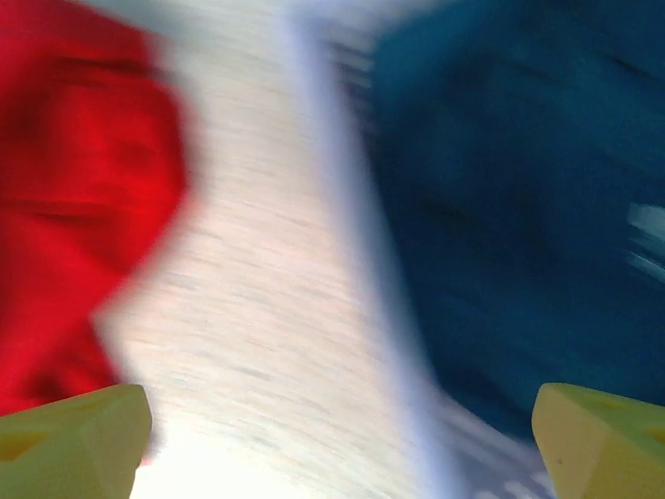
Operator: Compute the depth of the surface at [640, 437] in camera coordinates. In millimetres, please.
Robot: It's 66 millimetres away.
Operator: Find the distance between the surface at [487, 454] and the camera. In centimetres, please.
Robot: 21.6 centimetres.
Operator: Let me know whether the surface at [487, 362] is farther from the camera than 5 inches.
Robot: Yes
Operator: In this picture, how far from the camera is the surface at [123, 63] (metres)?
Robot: Roughly 0.264 metres.
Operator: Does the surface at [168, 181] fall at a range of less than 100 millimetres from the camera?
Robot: No
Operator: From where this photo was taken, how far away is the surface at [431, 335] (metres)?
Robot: That's 0.229 metres.
